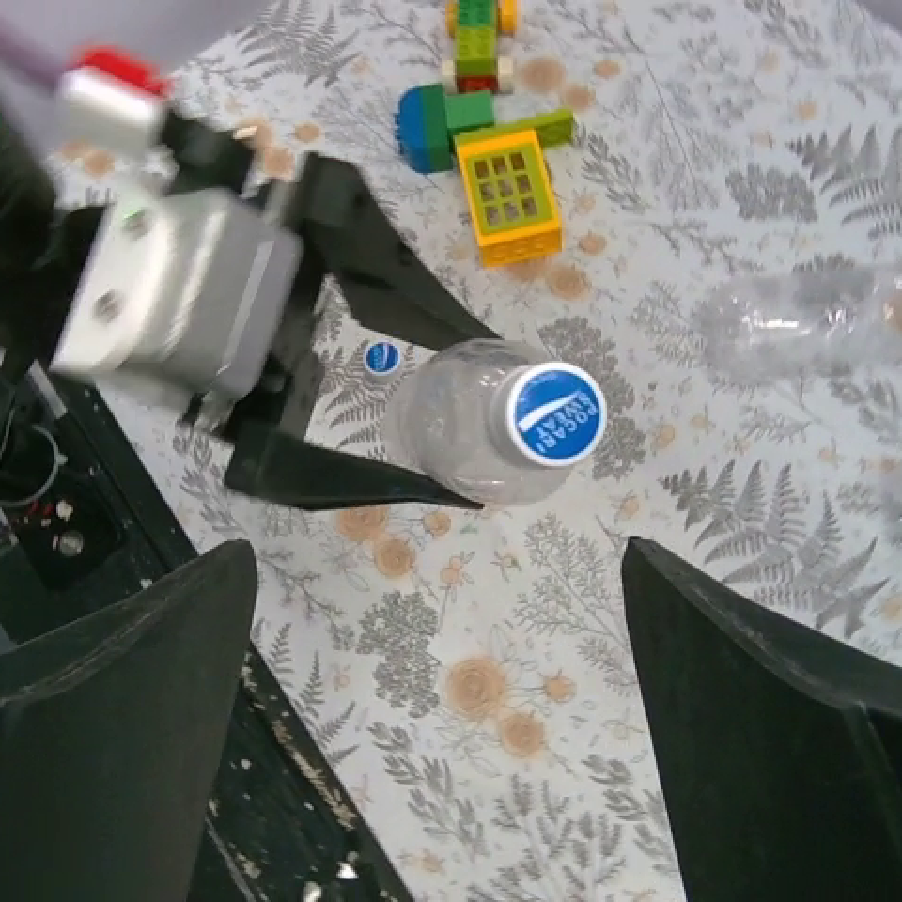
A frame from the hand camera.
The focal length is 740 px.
<question>Seen from the camera, does reaching the blue-and-white label at (560,404) from its left put the hand between the cap at (380,357) and the blue-and-white label at (560,404)?</question>
<answer>Yes</answer>
<question>Splitting the image with a vertical line between the cap at (380,357) and the blue-and-white label at (560,404), is the blue-and-white label at (560,404) in the right or left part?</question>
<answer>Right</answer>
